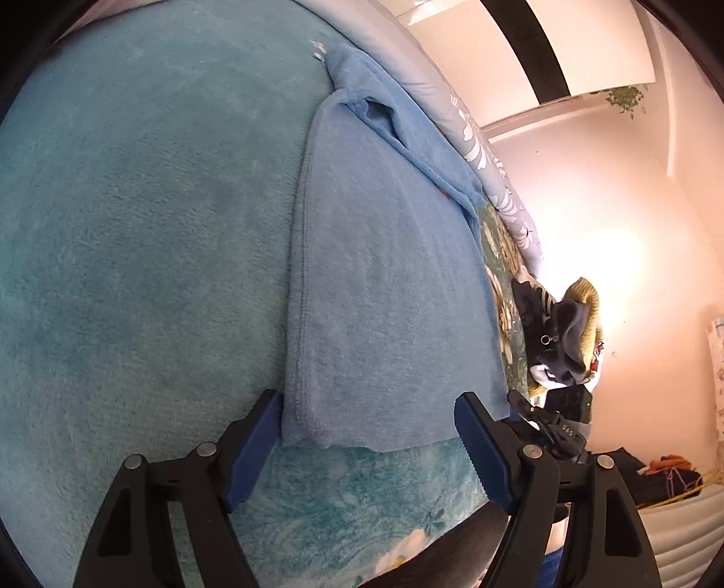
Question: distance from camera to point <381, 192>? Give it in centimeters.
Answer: 22.1cm.

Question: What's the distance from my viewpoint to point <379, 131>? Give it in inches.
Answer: 9.8in.

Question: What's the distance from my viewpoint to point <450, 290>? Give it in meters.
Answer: 0.271m.

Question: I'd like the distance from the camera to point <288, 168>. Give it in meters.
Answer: 0.150m.

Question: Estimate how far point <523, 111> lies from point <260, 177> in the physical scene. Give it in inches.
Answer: 86.2in.

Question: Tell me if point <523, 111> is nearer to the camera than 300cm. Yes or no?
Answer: Yes.

